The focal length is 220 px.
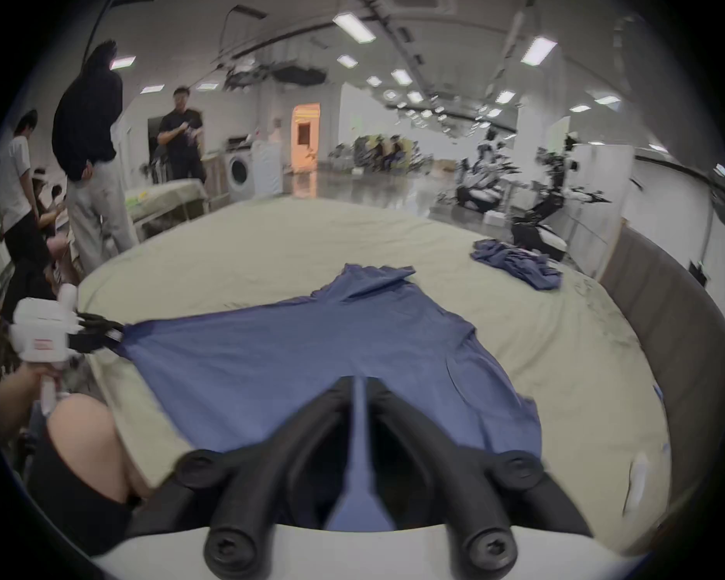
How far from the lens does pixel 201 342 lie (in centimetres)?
29.3

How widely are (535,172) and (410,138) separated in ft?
13.02

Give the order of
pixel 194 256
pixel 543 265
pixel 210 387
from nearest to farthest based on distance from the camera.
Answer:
pixel 210 387
pixel 194 256
pixel 543 265

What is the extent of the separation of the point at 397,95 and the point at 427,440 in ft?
27.52

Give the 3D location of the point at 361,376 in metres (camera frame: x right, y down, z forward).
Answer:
(-0.001, 0.120, 0.289)

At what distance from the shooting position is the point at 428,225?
0.88 meters

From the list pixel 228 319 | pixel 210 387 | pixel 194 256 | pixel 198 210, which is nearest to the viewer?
pixel 210 387

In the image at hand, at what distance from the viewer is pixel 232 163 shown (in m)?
2.29

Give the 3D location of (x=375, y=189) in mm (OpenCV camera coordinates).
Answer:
(264, -1958, 4013)

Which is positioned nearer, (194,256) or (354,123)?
(194,256)

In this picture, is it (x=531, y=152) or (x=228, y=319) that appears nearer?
(x=228, y=319)

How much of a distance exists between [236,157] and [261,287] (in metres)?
2.85

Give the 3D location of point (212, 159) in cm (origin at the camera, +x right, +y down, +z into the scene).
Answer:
(-213.1, -185.7, 229.6)

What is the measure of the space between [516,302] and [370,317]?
1.285ft

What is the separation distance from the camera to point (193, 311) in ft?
1.14

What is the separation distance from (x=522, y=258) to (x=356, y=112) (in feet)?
25.79

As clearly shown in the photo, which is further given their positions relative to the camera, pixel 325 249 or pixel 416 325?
pixel 325 249

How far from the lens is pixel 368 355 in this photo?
32.2 cm

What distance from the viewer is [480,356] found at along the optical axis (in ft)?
1.09

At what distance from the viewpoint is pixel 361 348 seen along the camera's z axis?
1.084 ft

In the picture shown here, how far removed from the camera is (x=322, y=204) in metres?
1.01

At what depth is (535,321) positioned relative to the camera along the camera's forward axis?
16.49 inches

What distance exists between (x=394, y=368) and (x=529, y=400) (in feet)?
0.77
